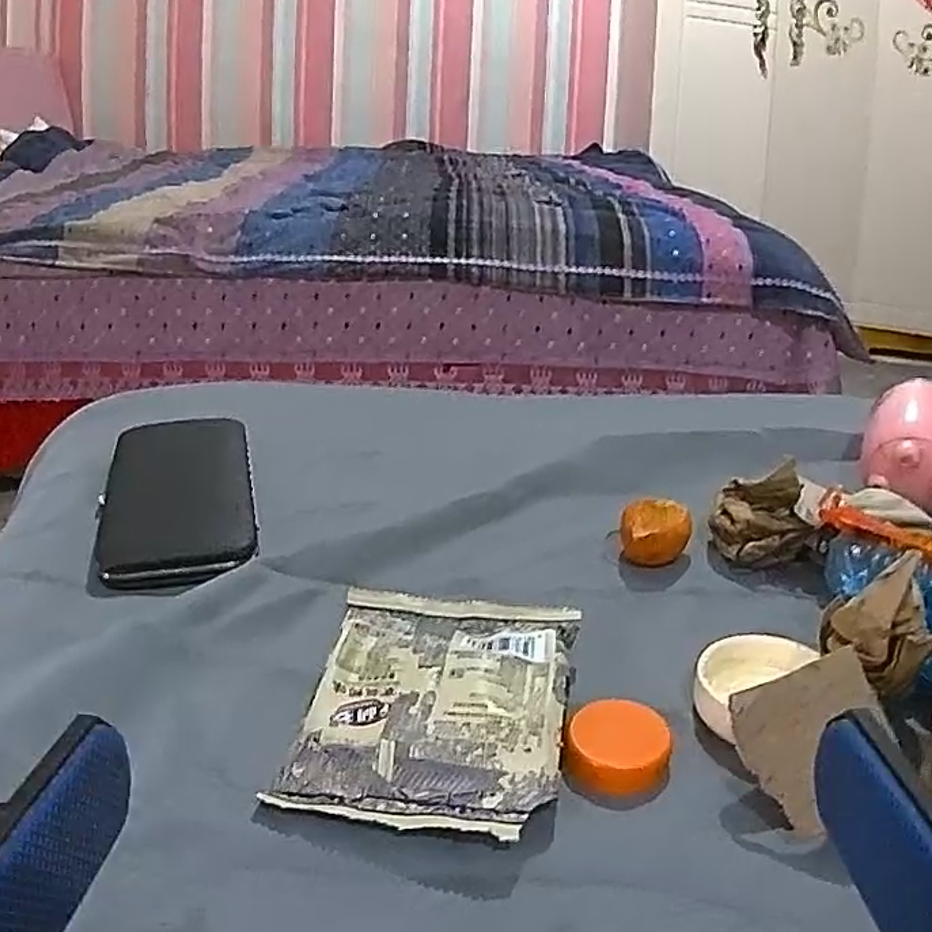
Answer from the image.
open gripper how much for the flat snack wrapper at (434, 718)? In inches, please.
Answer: 3.6 inches
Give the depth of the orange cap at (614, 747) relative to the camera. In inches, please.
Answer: 11.2 inches
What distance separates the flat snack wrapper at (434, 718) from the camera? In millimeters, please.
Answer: 288 millimeters
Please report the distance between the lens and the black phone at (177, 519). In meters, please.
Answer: 0.407 meters
